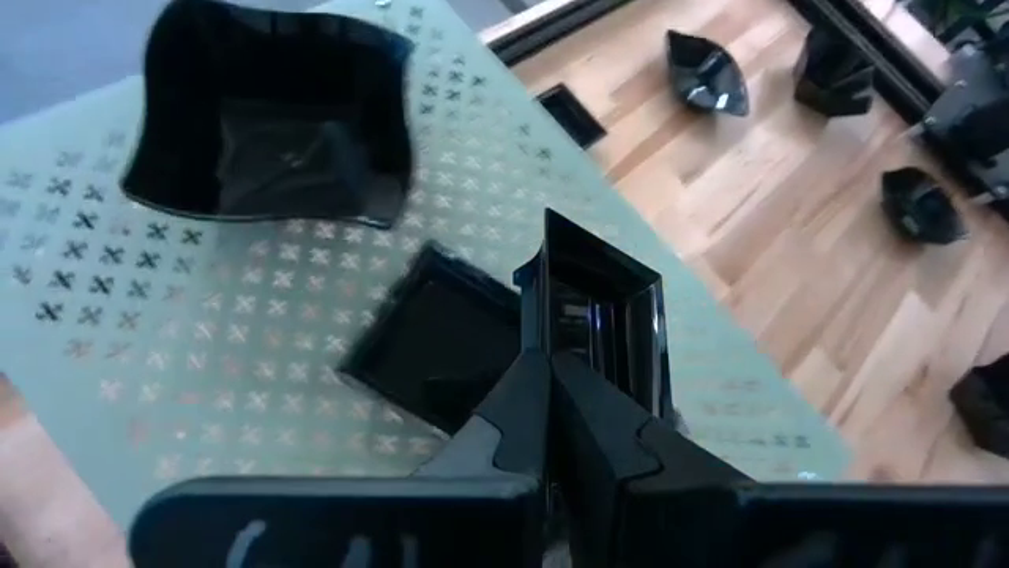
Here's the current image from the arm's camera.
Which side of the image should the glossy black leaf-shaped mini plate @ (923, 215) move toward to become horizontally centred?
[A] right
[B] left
B
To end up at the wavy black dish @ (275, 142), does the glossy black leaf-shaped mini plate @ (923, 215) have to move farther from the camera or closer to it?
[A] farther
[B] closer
B
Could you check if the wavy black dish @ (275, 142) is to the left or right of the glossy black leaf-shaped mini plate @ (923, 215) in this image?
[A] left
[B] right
A
